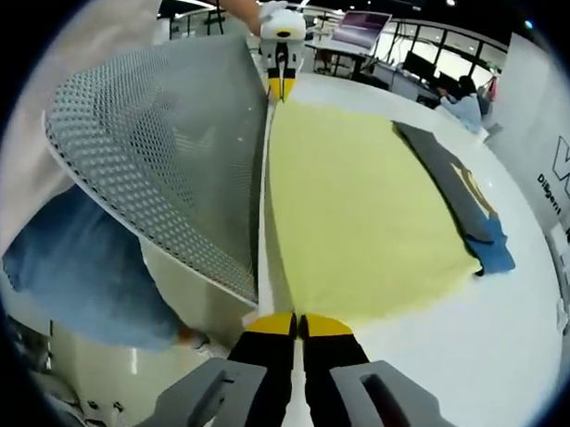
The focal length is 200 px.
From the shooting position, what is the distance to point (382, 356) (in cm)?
10.5

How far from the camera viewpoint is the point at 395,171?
0.239m

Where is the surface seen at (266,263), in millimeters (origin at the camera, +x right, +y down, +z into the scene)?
(-14, 39, 148)

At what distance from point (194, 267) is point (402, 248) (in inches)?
6.93

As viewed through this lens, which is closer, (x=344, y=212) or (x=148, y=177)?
(x=148, y=177)

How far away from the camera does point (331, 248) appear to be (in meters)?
0.159

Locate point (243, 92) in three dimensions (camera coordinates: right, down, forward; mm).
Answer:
(-65, -185, 254)

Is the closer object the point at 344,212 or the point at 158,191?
the point at 158,191

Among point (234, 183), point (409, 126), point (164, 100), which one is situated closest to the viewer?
point (164, 100)

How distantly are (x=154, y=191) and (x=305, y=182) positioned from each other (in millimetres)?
155

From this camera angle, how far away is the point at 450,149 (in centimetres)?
36.0

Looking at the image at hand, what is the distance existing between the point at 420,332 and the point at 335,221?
0.131 meters

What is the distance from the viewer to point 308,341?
0.246 feet

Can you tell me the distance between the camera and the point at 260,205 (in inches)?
7.41

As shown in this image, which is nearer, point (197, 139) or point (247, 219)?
point (197, 139)

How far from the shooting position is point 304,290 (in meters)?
0.135

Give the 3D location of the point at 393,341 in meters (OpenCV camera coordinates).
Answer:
(0.084, 0.099, 0.112)

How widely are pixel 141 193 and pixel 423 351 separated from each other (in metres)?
0.221

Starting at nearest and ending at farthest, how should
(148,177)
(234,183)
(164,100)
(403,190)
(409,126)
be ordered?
1. (148,177)
2. (164,100)
3. (234,183)
4. (403,190)
5. (409,126)

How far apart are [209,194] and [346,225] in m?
0.121

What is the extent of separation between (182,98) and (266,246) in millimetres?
138

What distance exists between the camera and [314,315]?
0.099 metres

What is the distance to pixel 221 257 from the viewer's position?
0.123m
